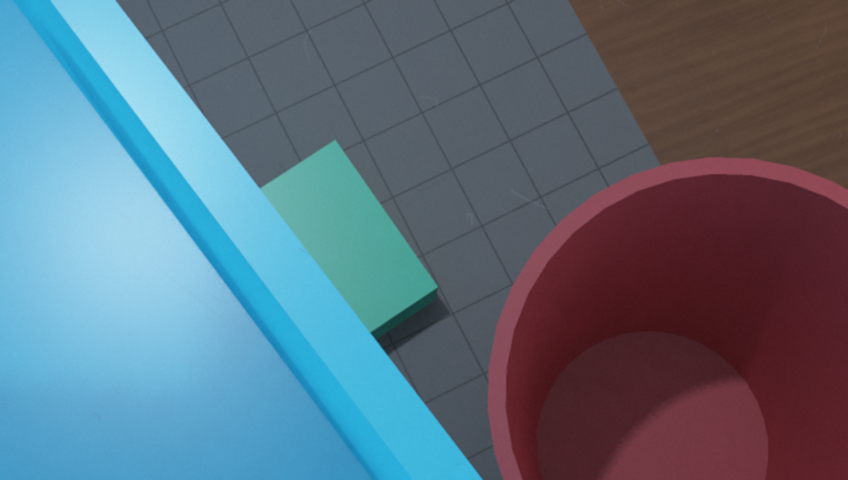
Which is nearer to us in this shot, the spot at pixel (x=179, y=334) or the spot at pixel (x=590, y=212)? Format: JSON Answer: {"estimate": "spot at pixel (x=590, y=212)"}
What distance is the block seen at (x=352, y=239) from the camera at in cm? Format: JSON Answer: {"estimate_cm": 34.1}
The spot at pixel (x=179, y=334) and the block seen at (x=352, y=239): distance in cm? Format: JSON Answer: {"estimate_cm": 4.6}
What's the distance to the spot at pixel (x=506, y=355) from the camera position in cm? Format: JSON Answer: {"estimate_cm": 25.4}
Say whether the spot at pixel (x=823, y=345) is located less than 10 cm from the camera that shot this. Format: JSON Answer: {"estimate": false}
